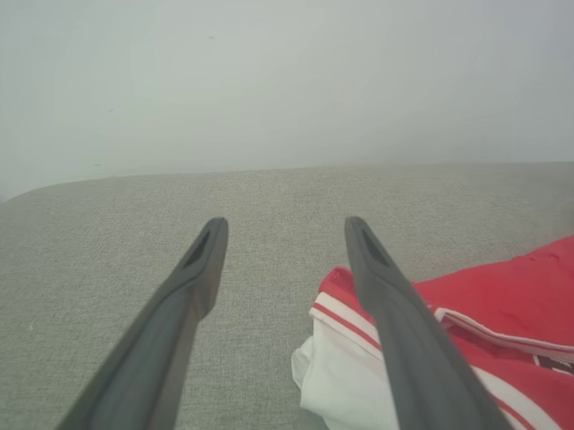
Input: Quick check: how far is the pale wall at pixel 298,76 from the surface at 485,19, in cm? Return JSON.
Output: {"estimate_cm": 35.2}
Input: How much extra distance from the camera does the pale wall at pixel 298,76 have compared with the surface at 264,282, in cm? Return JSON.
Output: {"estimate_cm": 29.3}
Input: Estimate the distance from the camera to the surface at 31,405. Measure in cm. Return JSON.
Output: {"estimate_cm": 17.3}
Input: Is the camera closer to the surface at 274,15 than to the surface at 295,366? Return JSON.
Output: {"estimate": false}
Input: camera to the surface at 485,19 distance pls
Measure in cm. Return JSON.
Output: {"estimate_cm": 49.2}
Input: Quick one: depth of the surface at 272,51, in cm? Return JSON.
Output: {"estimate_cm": 50.9}
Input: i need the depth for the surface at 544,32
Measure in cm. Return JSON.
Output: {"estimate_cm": 50.6}
